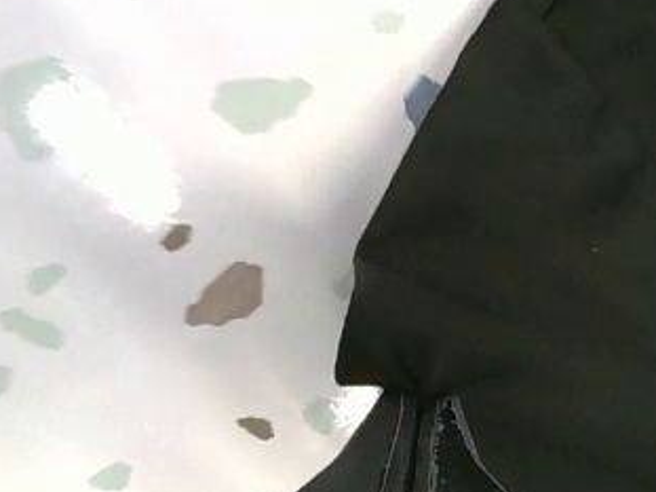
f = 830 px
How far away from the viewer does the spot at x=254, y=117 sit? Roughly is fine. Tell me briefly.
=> Roughly 190 mm.
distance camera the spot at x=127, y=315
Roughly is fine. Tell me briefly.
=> It's roughly 198 mm from the lens.
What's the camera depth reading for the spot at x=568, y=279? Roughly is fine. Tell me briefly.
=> Roughly 198 mm.
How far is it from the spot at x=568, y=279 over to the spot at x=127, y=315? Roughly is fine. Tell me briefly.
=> ~105 mm
